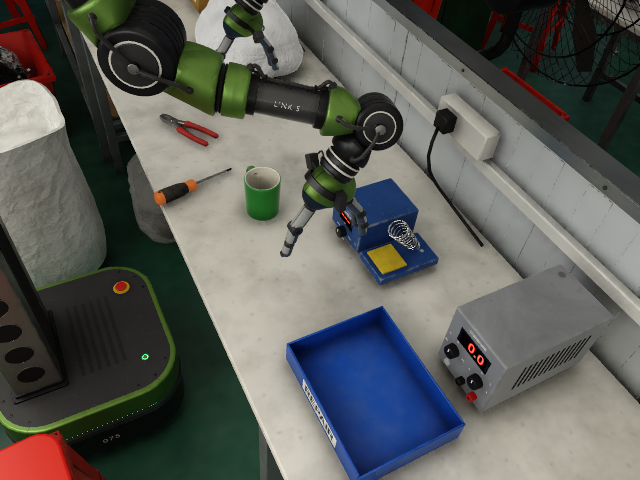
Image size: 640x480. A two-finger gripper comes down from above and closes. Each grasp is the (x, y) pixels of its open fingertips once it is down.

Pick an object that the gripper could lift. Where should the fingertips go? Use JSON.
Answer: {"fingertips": [[243, 198], [283, 196]]}

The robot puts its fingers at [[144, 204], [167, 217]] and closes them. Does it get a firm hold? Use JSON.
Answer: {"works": false, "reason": "misses"}

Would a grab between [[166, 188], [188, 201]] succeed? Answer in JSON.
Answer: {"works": true}

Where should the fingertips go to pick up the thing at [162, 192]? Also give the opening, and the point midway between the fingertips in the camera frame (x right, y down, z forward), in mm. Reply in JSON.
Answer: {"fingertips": [[178, 182], [197, 196]], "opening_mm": 69, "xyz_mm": [-306, -117, 1303]}

